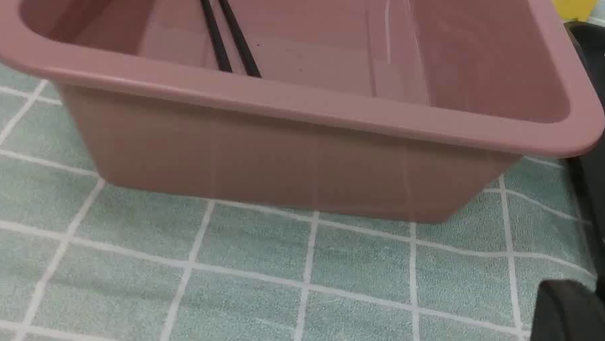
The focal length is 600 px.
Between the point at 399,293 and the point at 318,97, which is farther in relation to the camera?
the point at 399,293

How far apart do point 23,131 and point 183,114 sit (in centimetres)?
10.3

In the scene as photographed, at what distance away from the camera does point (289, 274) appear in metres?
0.248

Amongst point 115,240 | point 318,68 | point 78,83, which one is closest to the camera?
point 78,83

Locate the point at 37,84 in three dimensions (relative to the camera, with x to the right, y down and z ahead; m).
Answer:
(-0.123, -0.040, 0.296)

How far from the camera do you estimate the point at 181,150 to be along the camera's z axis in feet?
0.760

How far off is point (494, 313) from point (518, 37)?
126 mm

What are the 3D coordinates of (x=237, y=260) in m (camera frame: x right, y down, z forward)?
(-0.026, 0.036, 0.248)

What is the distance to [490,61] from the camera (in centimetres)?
29.3

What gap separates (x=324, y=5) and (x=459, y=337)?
240mm

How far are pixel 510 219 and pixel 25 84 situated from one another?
0.240m

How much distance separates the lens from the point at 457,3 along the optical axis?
1.141ft

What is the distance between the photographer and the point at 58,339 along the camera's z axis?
0.213 meters

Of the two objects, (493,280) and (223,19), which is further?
(223,19)

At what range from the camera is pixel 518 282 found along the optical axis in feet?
0.874

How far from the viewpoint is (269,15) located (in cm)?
37.6

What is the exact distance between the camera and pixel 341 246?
0.861 ft

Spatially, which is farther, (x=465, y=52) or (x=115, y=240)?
(x=465, y=52)

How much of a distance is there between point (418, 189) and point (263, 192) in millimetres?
65

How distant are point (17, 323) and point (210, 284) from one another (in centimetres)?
6.6

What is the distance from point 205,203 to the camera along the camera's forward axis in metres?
0.265

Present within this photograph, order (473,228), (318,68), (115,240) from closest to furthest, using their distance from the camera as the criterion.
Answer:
(115,240) < (473,228) < (318,68)

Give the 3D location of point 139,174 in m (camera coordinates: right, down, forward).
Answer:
(-0.065, 0.002, 0.250)
